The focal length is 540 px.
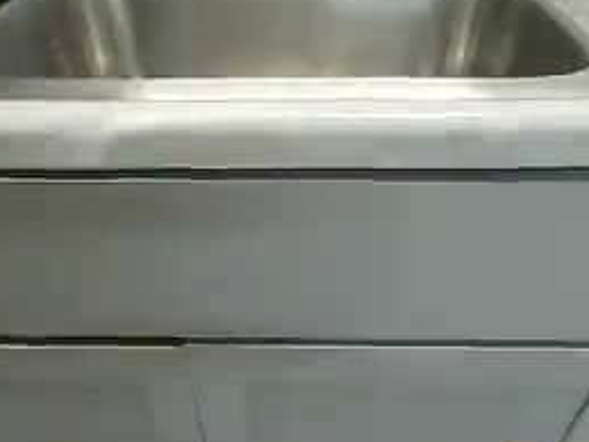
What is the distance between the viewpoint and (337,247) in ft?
1.384

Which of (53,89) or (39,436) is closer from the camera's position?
(53,89)

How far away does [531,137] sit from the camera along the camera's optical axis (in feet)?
1.226

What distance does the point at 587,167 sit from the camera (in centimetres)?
38.7

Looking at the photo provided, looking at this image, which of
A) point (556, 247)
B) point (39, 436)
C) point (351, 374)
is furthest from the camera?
point (39, 436)

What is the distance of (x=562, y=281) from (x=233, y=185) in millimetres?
272

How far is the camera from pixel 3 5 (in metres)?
0.590

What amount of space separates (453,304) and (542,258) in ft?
0.246

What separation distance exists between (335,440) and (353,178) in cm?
31.8

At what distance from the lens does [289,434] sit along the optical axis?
558mm

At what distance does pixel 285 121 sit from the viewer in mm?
372

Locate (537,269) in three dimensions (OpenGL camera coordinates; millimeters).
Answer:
(191, -40, -435)

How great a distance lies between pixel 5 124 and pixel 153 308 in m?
0.171

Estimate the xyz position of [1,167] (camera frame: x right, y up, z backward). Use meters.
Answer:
(-0.198, 0.034, -0.381)

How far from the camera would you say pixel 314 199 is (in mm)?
398

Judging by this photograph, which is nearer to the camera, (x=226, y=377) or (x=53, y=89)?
(x=53, y=89)

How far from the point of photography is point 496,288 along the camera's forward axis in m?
0.445

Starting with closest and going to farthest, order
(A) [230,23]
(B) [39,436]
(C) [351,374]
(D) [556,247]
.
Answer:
(D) [556,247], (C) [351,374], (B) [39,436], (A) [230,23]

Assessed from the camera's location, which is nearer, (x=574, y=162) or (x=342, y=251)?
(x=574, y=162)

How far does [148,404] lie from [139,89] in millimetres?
303

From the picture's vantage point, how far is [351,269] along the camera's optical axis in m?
0.433

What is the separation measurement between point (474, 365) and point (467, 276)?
112mm

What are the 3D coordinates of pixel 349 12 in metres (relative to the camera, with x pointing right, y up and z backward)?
(0.071, 0.263, -0.798)
